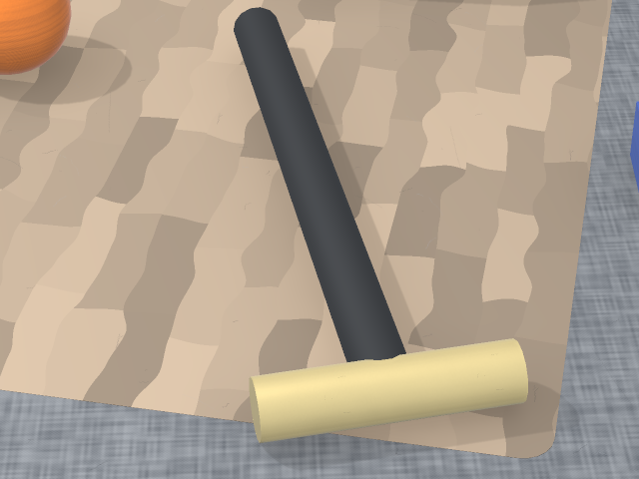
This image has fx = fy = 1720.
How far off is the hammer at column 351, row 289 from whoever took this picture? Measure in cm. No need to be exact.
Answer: 73
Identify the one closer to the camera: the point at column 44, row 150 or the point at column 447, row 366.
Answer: point at column 447, row 366
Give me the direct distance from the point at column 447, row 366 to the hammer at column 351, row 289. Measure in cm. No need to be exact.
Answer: 6
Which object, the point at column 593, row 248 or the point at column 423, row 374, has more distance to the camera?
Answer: point at column 593, row 248
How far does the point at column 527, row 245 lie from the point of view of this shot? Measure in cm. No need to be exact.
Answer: 80
